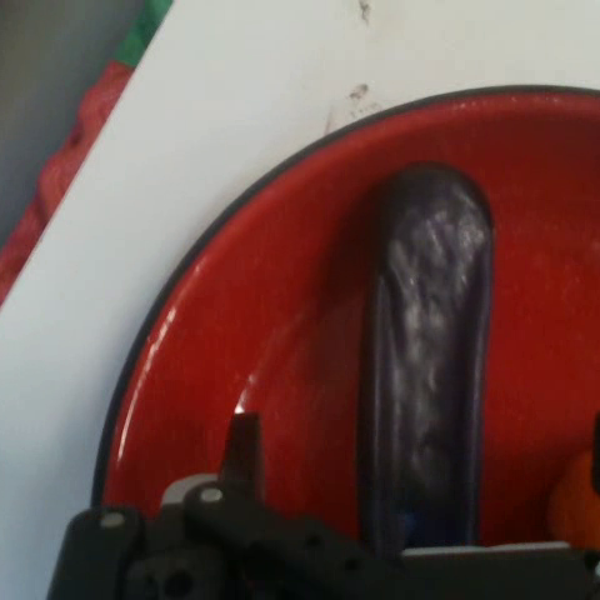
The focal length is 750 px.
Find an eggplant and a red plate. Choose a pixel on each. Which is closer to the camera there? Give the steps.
Eggplant: at (429, 326), depth ≈ 20.6 cm
Red plate: at (248, 339), depth ≈ 23.6 cm
Depths: 20.6 < 23.6
Closer: eggplant
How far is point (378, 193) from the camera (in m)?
0.23
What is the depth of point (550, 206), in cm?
23.9
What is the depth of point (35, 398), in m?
0.24
